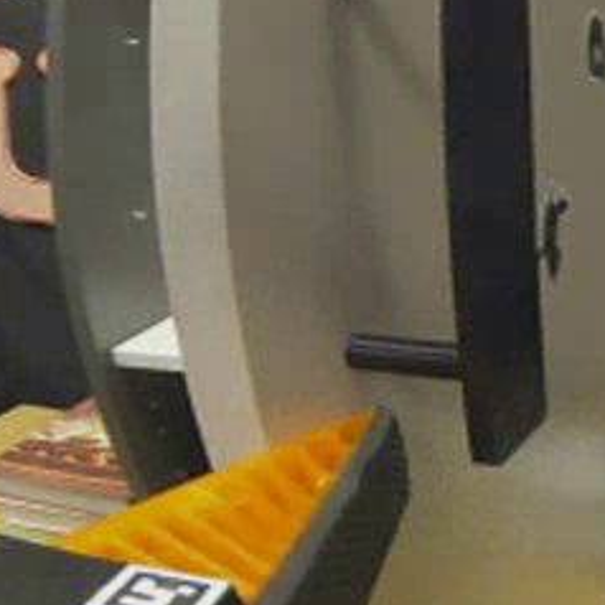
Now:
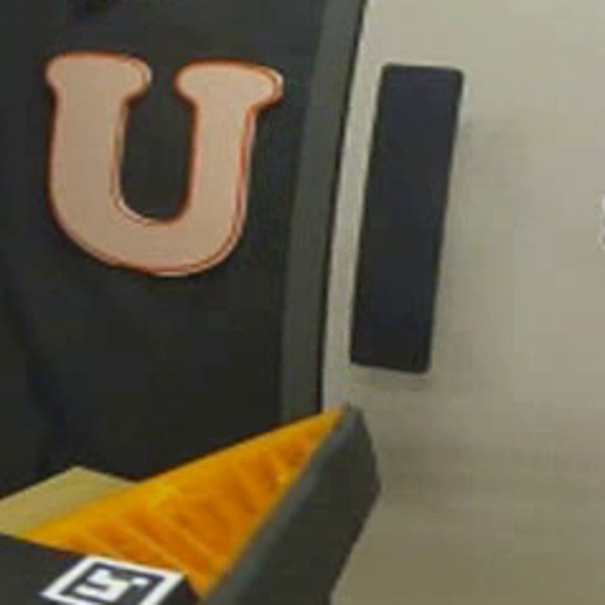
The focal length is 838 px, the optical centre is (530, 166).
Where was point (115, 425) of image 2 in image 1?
[46, 361]
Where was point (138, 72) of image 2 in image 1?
[9, 59]
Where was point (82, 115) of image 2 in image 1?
out of view
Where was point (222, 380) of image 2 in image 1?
hidden
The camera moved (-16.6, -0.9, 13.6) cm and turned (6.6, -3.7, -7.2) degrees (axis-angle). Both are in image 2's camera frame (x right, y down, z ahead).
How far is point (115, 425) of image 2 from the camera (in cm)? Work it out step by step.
Same point in image 1: (46, 361)
Lens distortion: too large to triangulate
Depth ≈ 88.9 cm
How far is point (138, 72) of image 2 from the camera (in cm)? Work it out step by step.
Same point in image 1: (9, 59)
Lens distortion: too large to triangulate
Depth ≈ 89.6 cm
